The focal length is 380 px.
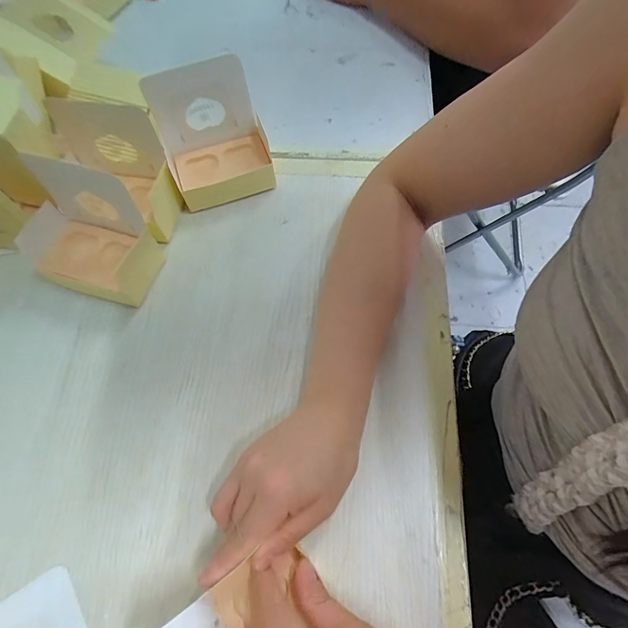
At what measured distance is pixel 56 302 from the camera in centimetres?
37.3

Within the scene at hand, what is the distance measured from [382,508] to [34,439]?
11.80 inches

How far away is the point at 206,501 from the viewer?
30.3 cm

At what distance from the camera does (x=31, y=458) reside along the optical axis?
32.3 centimetres

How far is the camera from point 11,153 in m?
0.319

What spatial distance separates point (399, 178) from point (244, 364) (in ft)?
0.693

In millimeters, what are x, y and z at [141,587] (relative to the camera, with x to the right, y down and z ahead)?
(-125, 198, 276)

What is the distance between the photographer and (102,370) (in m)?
0.346

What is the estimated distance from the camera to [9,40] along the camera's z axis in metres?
0.420

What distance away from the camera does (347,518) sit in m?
0.296

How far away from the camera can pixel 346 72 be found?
1.616 ft

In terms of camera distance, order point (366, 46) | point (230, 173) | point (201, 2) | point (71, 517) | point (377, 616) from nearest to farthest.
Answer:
point (377, 616)
point (71, 517)
point (230, 173)
point (366, 46)
point (201, 2)

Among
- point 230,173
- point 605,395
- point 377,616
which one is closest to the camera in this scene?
point 605,395

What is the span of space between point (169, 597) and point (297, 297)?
0.256 meters

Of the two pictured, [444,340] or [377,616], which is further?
[444,340]

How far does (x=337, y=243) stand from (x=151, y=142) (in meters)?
0.203

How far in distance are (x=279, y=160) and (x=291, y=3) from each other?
0.303 meters

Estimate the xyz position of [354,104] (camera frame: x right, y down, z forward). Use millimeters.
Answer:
(49, -256, 466)

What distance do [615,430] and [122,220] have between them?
1.299ft

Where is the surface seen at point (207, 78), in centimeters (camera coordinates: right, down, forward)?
(-10.0, -21.9, 35.5)

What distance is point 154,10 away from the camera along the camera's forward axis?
2.003 ft

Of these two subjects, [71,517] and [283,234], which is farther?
[283,234]

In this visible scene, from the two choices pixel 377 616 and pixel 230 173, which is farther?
pixel 230 173
